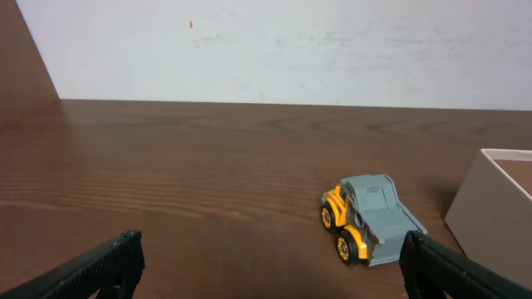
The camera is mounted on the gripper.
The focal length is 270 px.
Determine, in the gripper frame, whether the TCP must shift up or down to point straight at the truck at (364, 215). Down
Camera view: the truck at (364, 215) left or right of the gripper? Right
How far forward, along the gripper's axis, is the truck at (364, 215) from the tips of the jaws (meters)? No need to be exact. 0.12 meters
